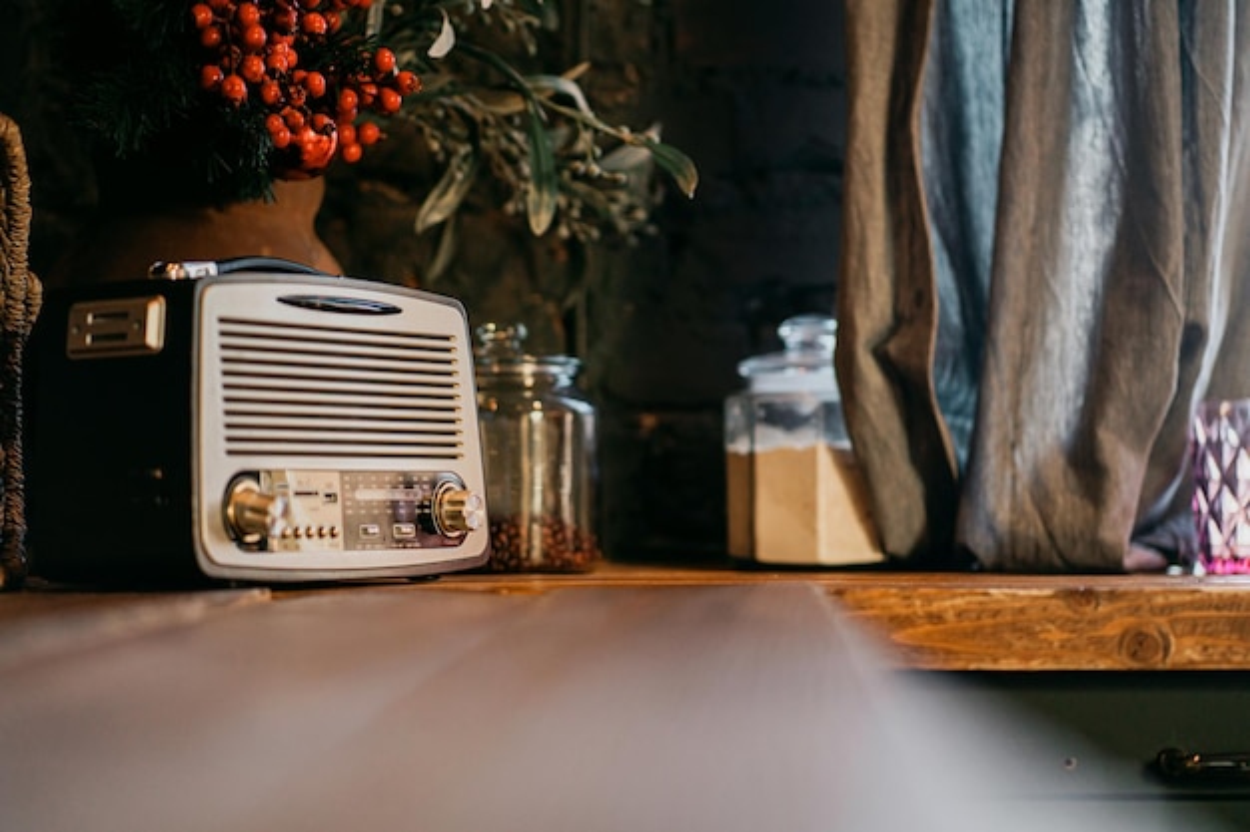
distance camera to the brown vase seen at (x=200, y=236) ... 1456 millimeters
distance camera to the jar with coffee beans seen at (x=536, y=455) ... 1564 millimeters
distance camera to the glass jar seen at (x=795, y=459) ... 1582 millimeters
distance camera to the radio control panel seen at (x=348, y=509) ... 1307 millimeters
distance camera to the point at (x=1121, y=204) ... 1540 millimeters
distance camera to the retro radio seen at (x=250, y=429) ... 1275 millimeters
